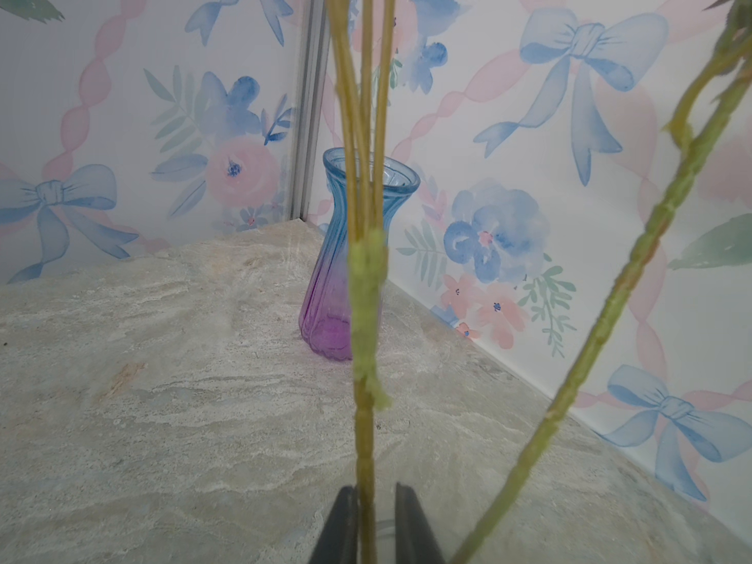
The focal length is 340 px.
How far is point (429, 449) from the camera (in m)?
0.38
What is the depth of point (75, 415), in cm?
31.7
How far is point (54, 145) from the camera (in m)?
0.41
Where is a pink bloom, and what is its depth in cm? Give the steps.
Pixel: (243, 168)
Endpoints: (218, 149), (267, 201)
Size in the image = sqrt((267 - 218)**2 + (201 - 149)**2) = 71 px
True size ~ 12.6 cm
Depth = focal length * true size / size in the image = 340 * 12.6 / 71 = 60.3 cm
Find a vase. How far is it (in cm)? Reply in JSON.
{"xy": [325, 313], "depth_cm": 41.7}
